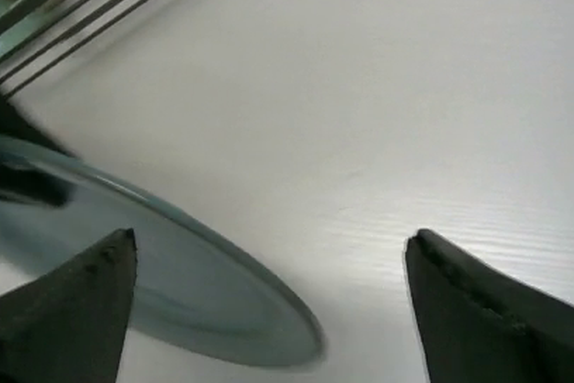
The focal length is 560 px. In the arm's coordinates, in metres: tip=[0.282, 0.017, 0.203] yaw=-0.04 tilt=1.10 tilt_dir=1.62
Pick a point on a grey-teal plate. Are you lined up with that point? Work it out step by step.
Grey-teal plate: at (207, 299)
Going straight down, the gripper lands at: (331, 271)
Offset right in the picture ≈ -0.058 m
Offset up in the picture ≈ -0.016 m
Picture right, in the arm's axes = (cos(yaw), sin(yaw)) = (cos(-0.04), sin(-0.04)) = (0.999, -0.040)
Picture up, in the arm's axes = (-sin(yaw), cos(yaw)) = (0.040, 0.999)
Move = offset right · picture right + offset up · picture up = -0.058 · (0.999, -0.040) + (-0.016) · (0.040, 0.999) = (-0.059, -0.014) m
Goal = tip + move = (0.282, 0.017) + (-0.059, -0.014) = (0.223, 0.003) m
Distance to move = √((-0.059)² + (-0.014)²) = 0.061 m
Lined up (within 0.02 m)? 0.061 ≥ 0.02, so no
